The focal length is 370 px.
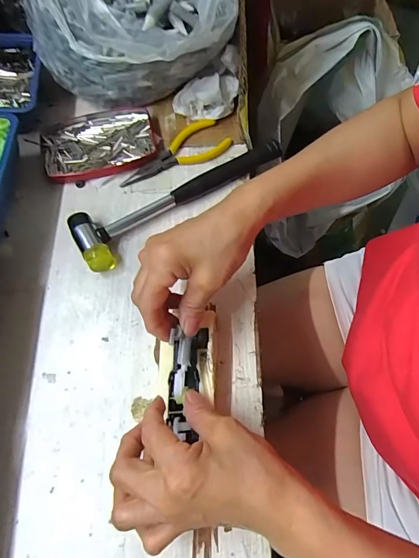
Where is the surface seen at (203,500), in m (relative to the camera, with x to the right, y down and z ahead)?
(-0.001, 0.128, 0.226)

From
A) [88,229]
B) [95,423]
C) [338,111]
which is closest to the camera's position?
[95,423]

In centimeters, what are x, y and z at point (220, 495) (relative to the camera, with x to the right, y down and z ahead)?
(0.9, 12.6, 22.6)

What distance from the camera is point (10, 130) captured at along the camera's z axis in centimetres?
40.4

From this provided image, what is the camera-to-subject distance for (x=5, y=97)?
446 millimetres

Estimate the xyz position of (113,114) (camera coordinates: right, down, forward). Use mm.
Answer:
(-106, -193, 448)

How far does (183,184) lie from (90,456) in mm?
266

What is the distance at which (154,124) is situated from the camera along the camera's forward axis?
44.6 cm

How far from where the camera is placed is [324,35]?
0.549 meters

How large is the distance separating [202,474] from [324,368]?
28.4cm

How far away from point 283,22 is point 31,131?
33.98 inches

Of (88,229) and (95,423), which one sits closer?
(95,423)

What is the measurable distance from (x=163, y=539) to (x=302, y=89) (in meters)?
0.574

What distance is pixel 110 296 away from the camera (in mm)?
374

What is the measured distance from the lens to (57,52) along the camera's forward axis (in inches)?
16.14

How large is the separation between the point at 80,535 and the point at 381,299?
31.6 cm

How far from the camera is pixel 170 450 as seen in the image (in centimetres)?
24.0

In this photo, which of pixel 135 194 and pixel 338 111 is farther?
pixel 338 111

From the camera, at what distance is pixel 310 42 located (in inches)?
21.87

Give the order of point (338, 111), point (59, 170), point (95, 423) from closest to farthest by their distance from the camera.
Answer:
point (95, 423) → point (59, 170) → point (338, 111)

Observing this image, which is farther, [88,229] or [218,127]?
[218,127]

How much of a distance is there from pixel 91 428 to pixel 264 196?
0.773ft

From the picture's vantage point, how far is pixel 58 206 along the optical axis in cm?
42.3
